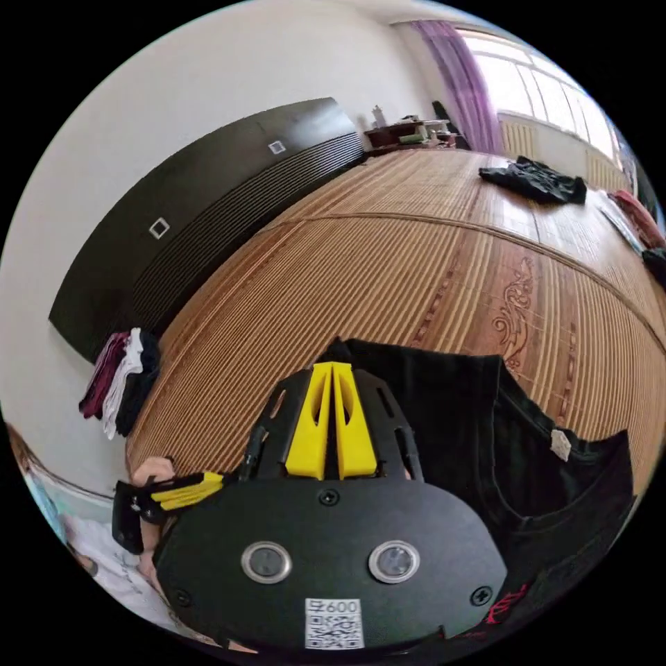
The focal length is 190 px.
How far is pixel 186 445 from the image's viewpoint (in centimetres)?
45.2

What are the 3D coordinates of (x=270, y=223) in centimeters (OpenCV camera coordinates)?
(-43.3, -88.9, 125.6)

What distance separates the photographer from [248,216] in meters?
1.252

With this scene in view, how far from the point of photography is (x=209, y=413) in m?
0.478

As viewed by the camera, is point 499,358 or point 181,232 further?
point 181,232

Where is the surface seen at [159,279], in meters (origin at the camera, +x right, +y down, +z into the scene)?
(-1.193, -0.443, 1.022)

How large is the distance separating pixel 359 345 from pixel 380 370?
7.1cm

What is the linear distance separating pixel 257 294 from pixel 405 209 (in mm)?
641

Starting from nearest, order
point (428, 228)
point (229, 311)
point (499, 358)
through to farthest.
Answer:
point (499, 358), point (428, 228), point (229, 311)

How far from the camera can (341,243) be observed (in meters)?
0.619

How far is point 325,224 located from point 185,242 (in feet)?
3.448

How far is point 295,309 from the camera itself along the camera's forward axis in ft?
1.762

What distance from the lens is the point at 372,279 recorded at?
1.567ft

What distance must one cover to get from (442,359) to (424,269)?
9.78 inches

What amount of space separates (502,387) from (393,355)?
0.203m

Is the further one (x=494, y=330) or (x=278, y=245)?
(x=278, y=245)

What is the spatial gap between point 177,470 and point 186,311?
93.8 cm

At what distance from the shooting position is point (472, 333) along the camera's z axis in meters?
0.309

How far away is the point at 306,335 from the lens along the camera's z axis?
0.471m

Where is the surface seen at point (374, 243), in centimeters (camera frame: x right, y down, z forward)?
(14.3, -31.1, 55.5)

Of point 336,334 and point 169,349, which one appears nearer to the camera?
point 336,334

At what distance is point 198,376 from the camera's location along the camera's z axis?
578 millimetres

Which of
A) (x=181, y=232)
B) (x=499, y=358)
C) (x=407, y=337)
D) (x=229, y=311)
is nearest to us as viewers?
(x=499, y=358)
